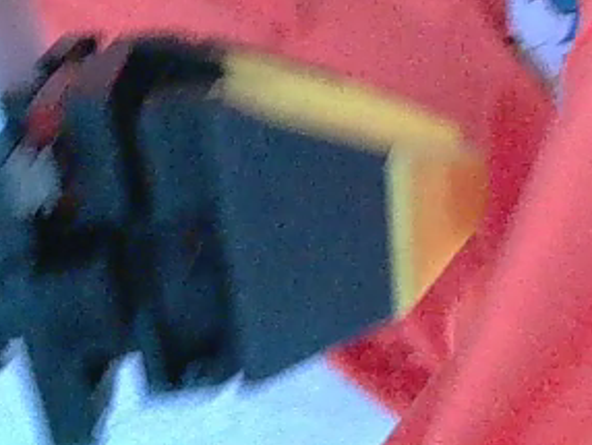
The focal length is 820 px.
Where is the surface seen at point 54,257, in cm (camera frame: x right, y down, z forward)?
(-4.3, 0.7, 15.2)

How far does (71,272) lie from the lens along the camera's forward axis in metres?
0.147

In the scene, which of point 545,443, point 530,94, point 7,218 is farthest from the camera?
point 530,94

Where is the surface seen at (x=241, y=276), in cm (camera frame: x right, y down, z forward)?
(-1.0, 1.1, 16.2)

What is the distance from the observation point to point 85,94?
153 millimetres

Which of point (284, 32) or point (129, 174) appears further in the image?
point (284, 32)

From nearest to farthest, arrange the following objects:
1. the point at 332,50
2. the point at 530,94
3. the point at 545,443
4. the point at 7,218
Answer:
the point at 545,443 → the point at 7,218 → the point at 530,94 → the point at 332,50

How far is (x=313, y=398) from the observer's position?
1.003 feet

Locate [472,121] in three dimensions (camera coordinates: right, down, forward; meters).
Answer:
(0.053, -0.030, 0.243)

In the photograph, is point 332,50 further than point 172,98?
Yes

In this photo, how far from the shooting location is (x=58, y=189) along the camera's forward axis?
150 millimetres

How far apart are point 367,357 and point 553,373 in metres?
0.176

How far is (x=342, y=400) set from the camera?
0.296m

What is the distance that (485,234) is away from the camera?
23.7cm

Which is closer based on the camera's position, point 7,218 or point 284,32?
point 7,218

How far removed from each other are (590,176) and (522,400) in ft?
0.132

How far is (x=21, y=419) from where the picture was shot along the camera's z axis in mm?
438

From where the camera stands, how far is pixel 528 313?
108 mm

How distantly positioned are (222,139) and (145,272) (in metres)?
0.032

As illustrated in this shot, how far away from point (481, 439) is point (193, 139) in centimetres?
8.4

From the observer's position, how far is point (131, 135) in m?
0.159

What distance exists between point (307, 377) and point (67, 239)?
168mm
